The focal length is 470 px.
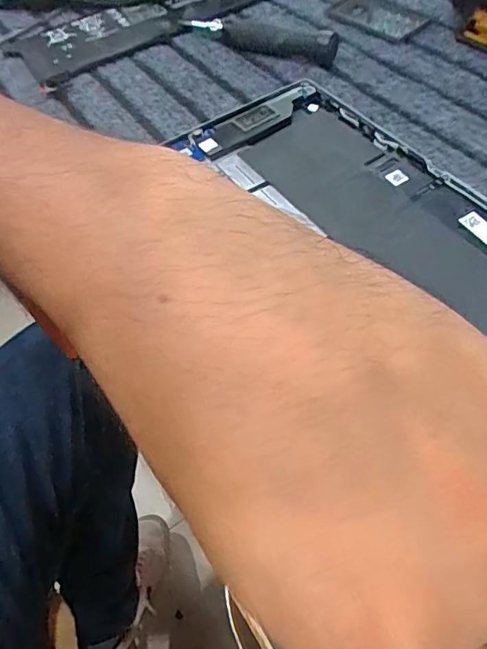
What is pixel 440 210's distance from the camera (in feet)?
0.829

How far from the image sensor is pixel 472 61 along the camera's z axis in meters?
0.342

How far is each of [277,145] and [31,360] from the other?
33.2 centimetres

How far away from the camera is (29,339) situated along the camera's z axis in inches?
19.30

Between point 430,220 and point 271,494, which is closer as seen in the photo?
point 271,494

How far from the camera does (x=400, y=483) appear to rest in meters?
0.075

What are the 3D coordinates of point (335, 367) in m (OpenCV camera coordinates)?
(0.017, 0.008, 0.085)

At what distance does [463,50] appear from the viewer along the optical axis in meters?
0.353

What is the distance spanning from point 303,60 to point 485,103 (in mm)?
136

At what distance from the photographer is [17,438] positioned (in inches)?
17.46

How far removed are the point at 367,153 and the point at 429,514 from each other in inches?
10.07

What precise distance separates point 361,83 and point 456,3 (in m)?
0.113

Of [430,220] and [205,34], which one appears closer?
[430,220]

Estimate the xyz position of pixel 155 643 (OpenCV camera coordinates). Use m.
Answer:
(-0.155, 0.560, 0.817)

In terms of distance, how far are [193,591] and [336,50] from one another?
0.877 meters

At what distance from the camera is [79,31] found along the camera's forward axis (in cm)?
42.0

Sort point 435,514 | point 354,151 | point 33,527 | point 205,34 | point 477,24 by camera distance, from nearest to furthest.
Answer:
1. point 435,514
2. point 354,151
3. point 477,24
4. point 205,34
5. point 33,527

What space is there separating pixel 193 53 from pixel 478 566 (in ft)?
1.432

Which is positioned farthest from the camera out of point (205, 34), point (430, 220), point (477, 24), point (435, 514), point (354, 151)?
point (205, 34)

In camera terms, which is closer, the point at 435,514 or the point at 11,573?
the point at 435,514

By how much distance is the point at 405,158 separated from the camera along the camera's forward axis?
28.0cm

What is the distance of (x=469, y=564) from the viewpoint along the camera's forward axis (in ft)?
0.231

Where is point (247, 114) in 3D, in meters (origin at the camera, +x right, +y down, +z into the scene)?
(0.003, -0.141, 0.313)
